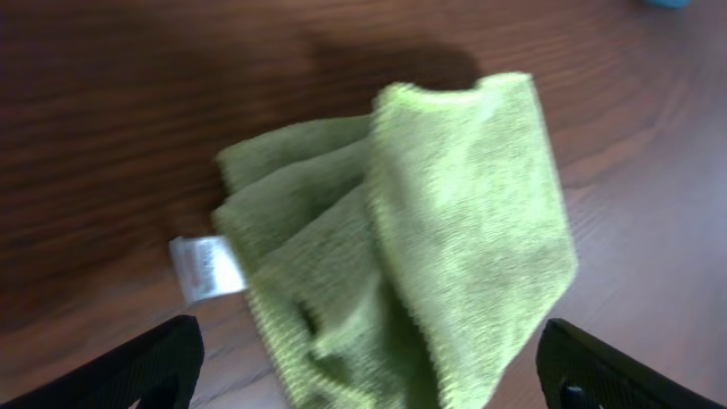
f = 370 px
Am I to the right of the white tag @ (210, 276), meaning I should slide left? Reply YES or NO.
YES
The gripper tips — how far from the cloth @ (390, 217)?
Roughly 3.8 cm
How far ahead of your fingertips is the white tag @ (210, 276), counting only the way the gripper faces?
Roughly 3.8 cm
